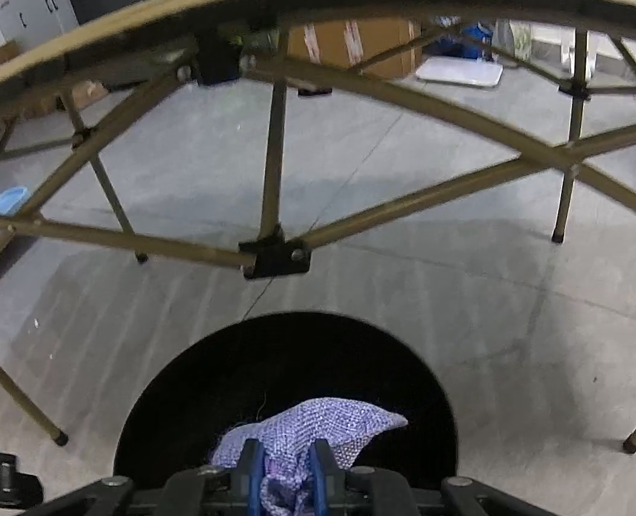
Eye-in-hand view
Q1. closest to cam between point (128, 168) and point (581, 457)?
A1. Should be point (581, 457).

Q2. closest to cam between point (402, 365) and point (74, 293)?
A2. Should be point (402, 365).

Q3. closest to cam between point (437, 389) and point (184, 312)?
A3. Should be point (437, 389).

